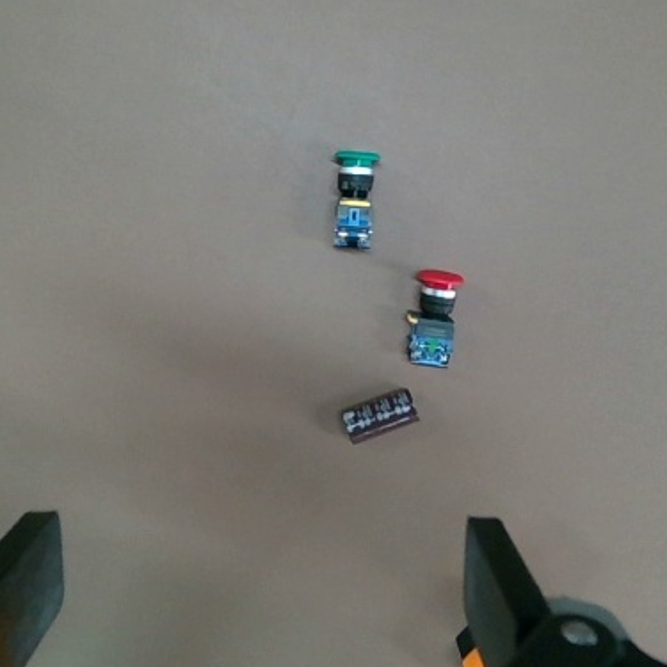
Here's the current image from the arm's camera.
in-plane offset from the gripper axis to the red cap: 114 mm right, then 16 mm up.
